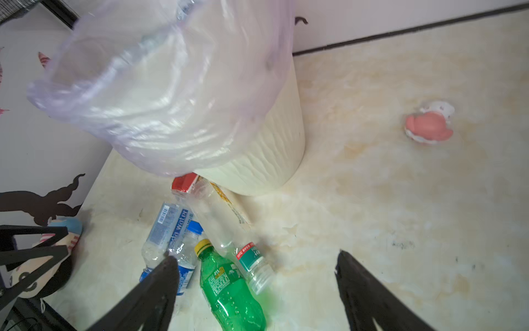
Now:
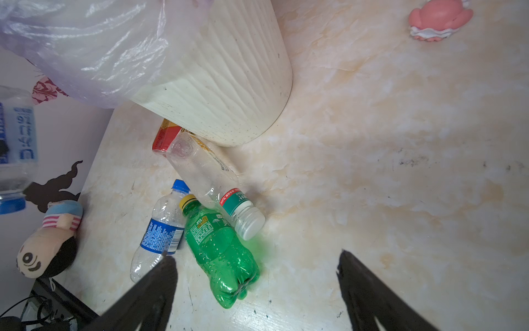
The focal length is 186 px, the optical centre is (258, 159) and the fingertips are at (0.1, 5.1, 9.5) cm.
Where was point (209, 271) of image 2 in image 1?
[224, 323]
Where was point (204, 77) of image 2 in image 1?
[243, 159]
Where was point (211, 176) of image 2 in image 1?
[228, 225]
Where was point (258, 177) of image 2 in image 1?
[269, 231]
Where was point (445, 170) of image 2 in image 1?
[427, 258]
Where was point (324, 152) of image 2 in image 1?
[329, 220]
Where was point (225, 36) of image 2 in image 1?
[267, 134]
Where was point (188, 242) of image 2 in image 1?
[205, 291]
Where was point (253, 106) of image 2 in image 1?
[274, 174]
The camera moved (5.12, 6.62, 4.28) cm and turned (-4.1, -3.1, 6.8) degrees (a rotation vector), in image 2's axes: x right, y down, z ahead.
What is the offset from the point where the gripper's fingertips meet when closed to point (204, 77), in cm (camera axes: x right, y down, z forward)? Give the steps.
In image 1: (243, 159)
Lens distortion: small, but non-square pixels can throw off triangulation
Depth by eye ≈ 18.6 cm
Right of the camera ≈ -5.4 cm
Down from the camera ≈ -7.6 cm
From the fingertips = (right, down, depth) − fingertips = (-5.4, -7.6, 18.6) − (0.1, 5.1, 9.5) = (-5.5, -12.7, 9.1) cm
If I closed now, would that point be between the fingertips? no
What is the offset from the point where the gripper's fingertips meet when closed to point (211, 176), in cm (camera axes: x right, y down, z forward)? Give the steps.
In image 1: (228, 225)
Lens distortion: small, but non-square pixels can throw off triangulation
Depth by eye ≈ 28.2 cm
Right of the camera ≈ -7.1 cm
Down from the camera ≈ 2.3 cm
From the fingertips = (right, down, depth) − fingertips = (-7.1, 2.3, 28.2) − (0.1, 5.1, 9.5) = (-7.2, -2.8, 18.7) cm
If I closed now, would that point be between the fingertips? no
